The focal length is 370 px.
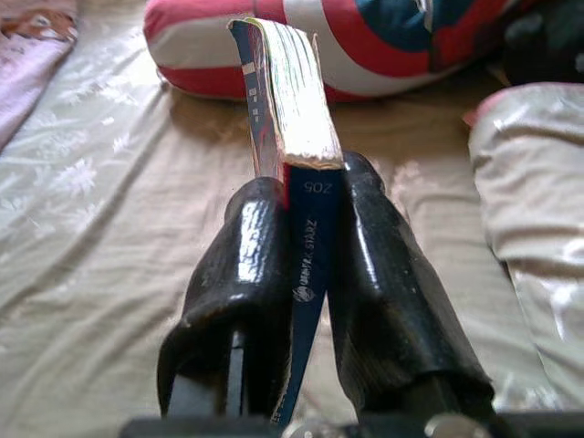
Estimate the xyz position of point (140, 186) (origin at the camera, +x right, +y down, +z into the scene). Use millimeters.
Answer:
(-229, -43, 565)

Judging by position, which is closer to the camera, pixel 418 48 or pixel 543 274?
pixel 543 274

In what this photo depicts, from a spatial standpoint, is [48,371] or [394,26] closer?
[48,371]

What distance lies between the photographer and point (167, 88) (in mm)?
748

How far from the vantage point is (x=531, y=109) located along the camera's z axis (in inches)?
17.38

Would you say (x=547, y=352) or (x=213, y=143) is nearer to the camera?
(x=547, y=352)

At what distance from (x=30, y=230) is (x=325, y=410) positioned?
0.469 meters

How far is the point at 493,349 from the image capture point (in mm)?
350

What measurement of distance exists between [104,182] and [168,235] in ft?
0.563

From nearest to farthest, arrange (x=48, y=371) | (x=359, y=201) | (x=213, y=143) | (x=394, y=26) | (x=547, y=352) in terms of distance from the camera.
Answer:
(x=359, y=201)
(x=547, y=352)
(x=48, y=371)
(x=394, y=26)
(x=213, y=143)

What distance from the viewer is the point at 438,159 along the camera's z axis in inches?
21.39

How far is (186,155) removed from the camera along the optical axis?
606 mm

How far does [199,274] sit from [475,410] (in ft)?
0.179

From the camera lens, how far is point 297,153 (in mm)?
72

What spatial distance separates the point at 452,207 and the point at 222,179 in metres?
0.331

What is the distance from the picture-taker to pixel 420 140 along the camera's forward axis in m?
0.572

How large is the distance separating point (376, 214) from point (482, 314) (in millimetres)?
375

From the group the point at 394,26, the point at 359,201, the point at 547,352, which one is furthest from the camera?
the point at 394,26

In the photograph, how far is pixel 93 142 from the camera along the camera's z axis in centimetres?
65.0

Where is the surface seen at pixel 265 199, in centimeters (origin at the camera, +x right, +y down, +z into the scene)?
(-0.4, -0.3, 7.2)

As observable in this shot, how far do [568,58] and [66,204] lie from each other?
2.424 feet

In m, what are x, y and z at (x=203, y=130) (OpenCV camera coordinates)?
(-0.151, -0.150, 0.647)

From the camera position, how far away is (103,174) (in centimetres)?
58.9
